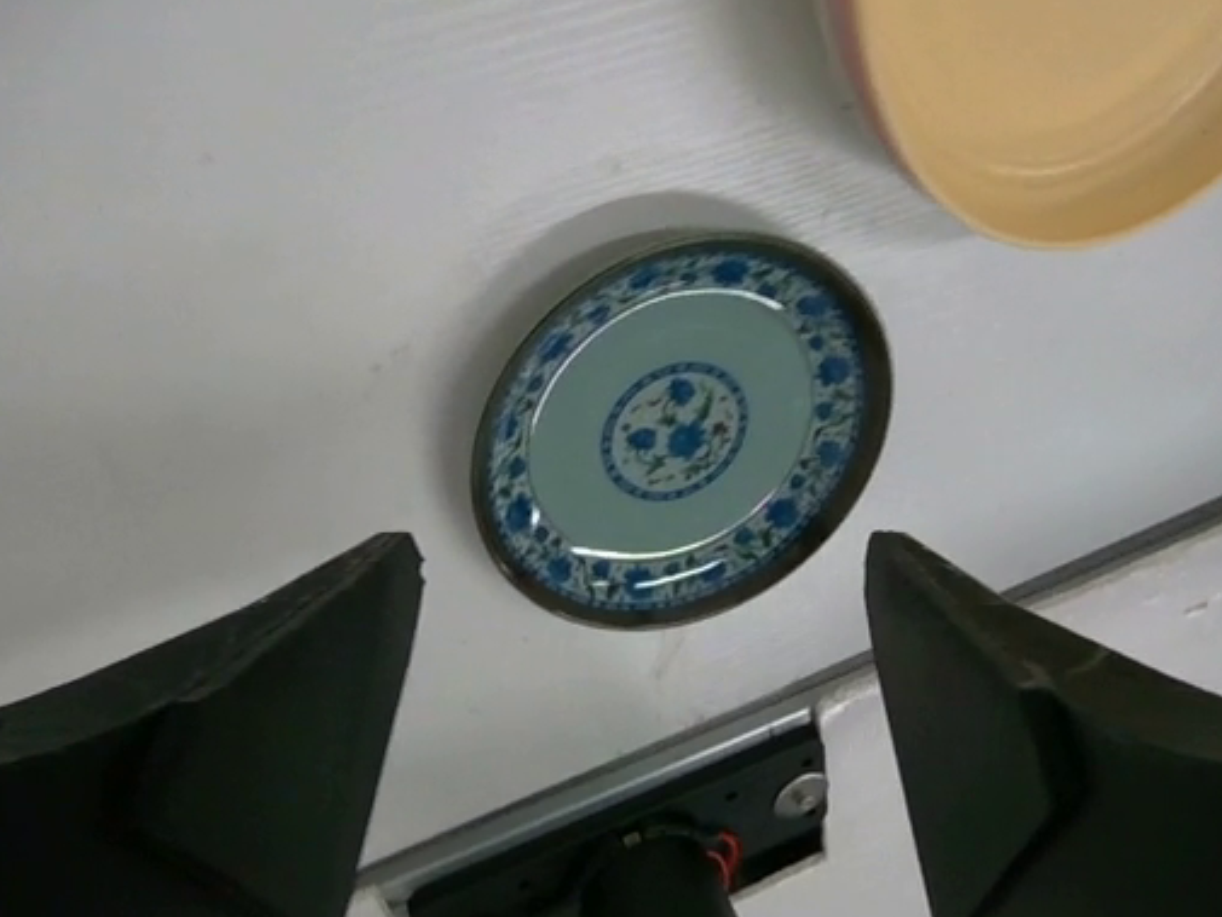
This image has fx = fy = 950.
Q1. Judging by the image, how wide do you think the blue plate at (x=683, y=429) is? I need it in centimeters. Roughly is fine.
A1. 15

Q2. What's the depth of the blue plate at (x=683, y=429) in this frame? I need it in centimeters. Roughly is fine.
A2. 33

